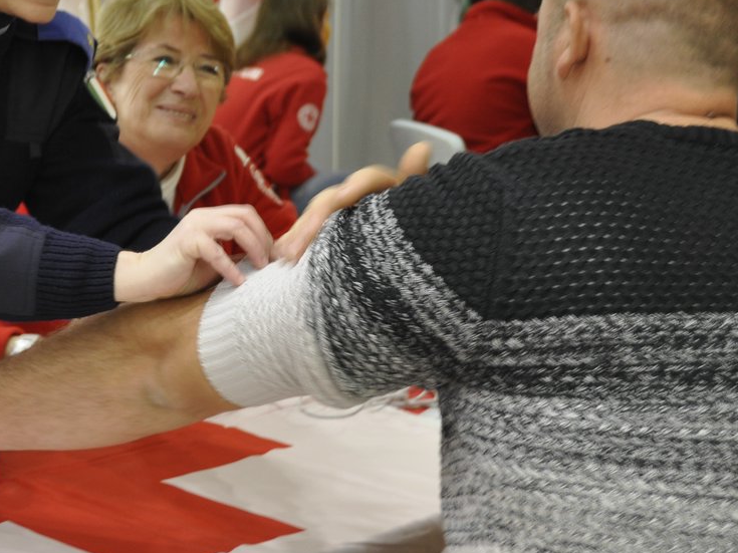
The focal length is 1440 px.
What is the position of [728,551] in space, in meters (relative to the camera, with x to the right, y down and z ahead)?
(0.27, 0.21, 1.15)

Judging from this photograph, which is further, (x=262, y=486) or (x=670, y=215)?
(x=262, y=486)

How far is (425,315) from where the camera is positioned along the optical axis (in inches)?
44.9

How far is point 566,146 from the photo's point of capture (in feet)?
3.90

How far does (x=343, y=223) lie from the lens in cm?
121

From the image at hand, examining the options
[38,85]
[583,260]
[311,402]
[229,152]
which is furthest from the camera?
[229,152]

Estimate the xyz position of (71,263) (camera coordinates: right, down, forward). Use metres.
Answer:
(-0.28, -0.01, 1.32)

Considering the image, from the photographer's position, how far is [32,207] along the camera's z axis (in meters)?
1.75

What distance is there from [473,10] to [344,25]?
843 millimetres

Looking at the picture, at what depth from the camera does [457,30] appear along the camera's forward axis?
4.40 meters

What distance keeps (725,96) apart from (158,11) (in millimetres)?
1480

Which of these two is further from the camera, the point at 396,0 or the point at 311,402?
the point at 396,0

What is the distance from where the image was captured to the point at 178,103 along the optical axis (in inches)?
99.4

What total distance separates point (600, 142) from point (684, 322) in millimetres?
166

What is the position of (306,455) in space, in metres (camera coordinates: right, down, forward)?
(-0.08, 0.22, 1.81)

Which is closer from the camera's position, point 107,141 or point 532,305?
point 532,305

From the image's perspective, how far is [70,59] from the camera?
168 cm

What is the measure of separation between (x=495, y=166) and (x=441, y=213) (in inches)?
2.7

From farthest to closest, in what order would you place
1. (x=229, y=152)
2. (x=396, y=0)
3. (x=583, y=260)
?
1. (x=396, y=0)
2. (x=229, y=152)
3. (x=583, y=260)

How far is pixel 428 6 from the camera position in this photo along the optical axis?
5075 mm

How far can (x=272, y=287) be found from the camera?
4.15 feet

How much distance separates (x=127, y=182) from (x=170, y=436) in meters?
0.33

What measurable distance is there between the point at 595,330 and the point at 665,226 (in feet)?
0.33
